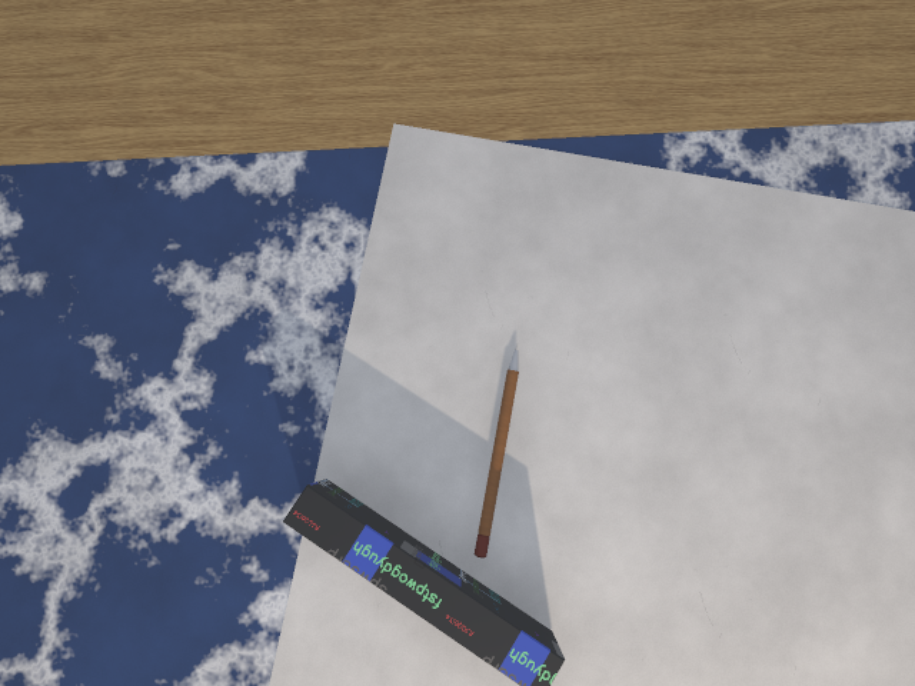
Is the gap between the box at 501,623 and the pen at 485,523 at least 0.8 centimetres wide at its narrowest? yep
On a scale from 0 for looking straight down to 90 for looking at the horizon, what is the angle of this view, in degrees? about 9 deg
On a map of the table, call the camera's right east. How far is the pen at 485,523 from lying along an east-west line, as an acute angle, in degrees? about 79 deg
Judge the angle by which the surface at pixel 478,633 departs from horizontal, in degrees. about 0 deg
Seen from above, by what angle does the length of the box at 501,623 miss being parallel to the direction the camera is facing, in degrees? about 53 deg
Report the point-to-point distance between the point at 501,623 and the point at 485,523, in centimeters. about 6.2 centimetres
